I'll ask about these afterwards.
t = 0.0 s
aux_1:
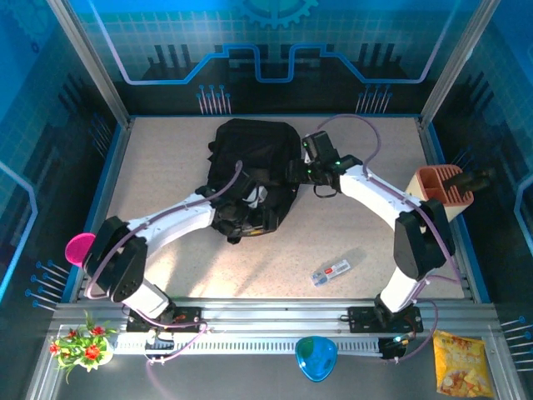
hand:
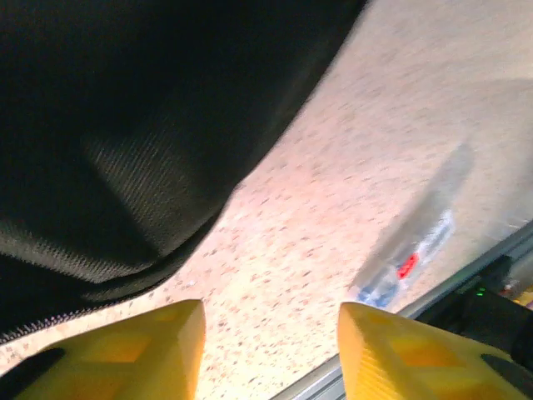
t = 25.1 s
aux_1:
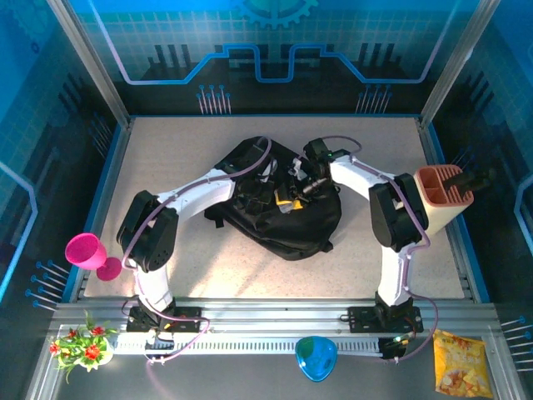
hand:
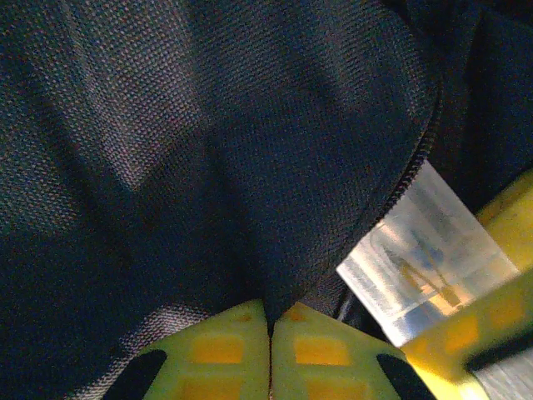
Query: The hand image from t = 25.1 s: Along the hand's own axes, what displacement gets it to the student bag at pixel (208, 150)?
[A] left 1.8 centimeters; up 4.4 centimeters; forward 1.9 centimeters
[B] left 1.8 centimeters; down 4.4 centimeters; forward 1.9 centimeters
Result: A
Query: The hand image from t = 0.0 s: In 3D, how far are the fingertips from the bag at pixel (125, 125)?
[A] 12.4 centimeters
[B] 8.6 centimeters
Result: B
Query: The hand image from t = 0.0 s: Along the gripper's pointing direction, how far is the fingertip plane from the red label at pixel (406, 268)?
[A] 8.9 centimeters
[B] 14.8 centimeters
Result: B
